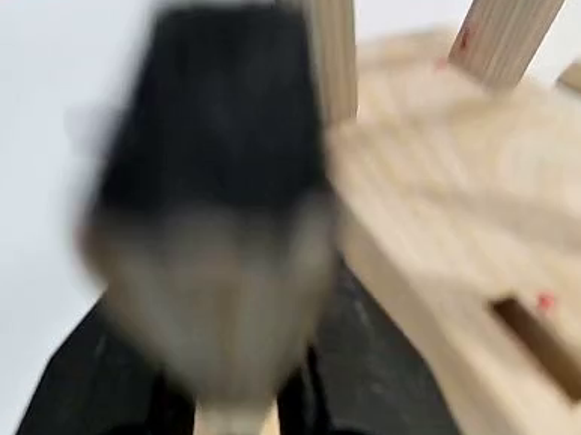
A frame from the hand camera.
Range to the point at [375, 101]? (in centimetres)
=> 19.9 centimetres
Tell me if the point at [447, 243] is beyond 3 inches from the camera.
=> Yep
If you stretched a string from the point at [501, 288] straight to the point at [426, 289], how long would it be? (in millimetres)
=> 21 millimetres
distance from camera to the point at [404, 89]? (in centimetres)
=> 20.6 centimetres
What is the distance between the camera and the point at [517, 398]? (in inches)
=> 4.8 inches
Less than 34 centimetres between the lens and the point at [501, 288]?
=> Yep
